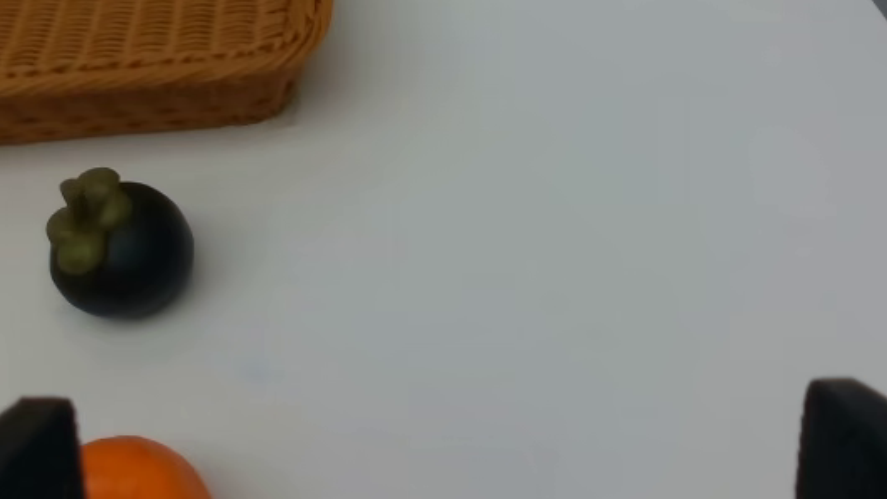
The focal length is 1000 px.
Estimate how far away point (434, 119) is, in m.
0.56
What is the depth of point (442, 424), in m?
0.43
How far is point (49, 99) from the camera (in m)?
0.52
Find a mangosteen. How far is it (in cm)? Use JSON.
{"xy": [117, 250], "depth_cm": 44.2}
